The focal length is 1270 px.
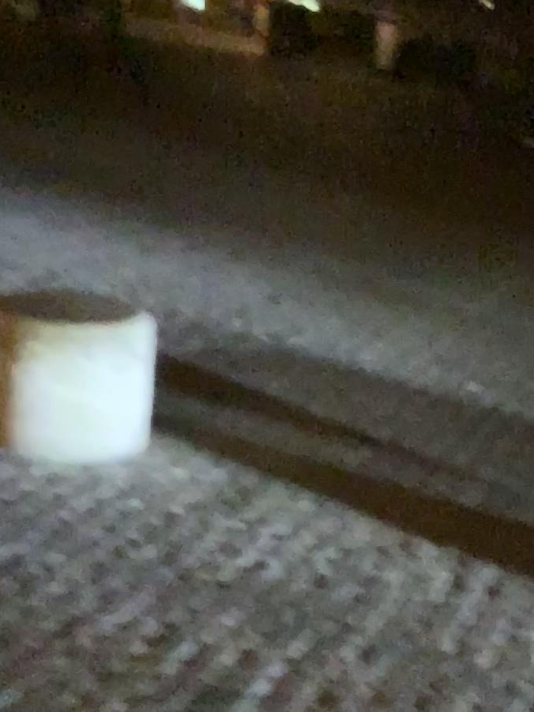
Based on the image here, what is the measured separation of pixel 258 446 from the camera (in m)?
4.20

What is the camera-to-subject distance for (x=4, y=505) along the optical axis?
3510mm

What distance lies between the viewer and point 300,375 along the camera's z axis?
16.4 feet

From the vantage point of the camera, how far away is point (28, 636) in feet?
9.18

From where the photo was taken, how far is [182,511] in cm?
361

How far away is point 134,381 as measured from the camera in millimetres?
3955

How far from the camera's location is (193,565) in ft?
10.7

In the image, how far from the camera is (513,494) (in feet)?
13.2

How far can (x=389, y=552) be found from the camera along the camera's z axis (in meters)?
3.50
